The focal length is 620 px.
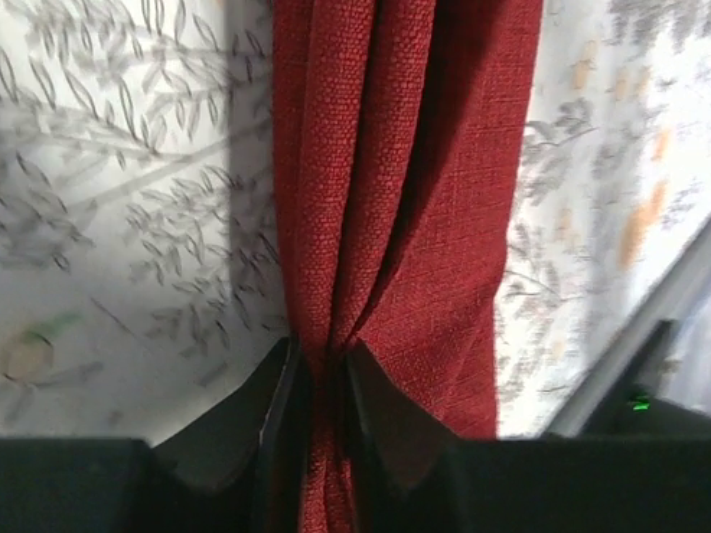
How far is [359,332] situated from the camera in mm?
142

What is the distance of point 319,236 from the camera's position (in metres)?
0.127

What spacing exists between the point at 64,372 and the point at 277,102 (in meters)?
0.066

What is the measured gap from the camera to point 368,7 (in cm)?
11.8

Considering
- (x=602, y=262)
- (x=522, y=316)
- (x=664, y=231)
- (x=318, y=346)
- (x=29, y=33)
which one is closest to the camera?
(x=29, y=33)

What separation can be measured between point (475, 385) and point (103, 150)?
5.62 inches

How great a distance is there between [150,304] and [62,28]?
2.00 inches

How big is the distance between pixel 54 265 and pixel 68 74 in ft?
0.102

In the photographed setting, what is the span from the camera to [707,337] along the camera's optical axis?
0.630m

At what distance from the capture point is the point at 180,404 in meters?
0.130

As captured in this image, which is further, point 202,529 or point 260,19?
point 260,19

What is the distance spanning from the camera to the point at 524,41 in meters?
0.174

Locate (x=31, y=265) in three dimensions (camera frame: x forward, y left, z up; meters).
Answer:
(0.098, 0.053, 0.000)

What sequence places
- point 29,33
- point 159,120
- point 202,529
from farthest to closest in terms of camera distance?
point 159,120
point 29,33
point 202,529

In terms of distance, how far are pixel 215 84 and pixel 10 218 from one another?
4.5 centimetres

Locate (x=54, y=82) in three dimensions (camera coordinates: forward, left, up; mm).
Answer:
(94, 47, 29)

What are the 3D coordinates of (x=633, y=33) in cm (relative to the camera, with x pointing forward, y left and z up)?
(27.9, -12.4, 10.4)

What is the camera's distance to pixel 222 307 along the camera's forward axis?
5.21 inches

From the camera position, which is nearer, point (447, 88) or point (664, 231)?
point (447, 88)

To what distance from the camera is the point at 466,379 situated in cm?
19.9

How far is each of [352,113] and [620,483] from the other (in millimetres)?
100

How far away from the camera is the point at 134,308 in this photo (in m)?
0.115

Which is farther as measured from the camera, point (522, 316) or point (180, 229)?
point (522, 316)
